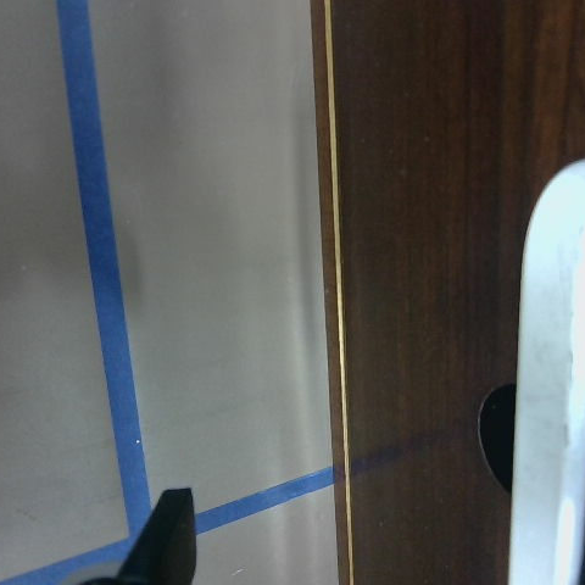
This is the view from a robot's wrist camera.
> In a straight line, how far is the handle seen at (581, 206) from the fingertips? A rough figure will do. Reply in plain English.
The gap from the gripper tips to the handle is around 10 cm.
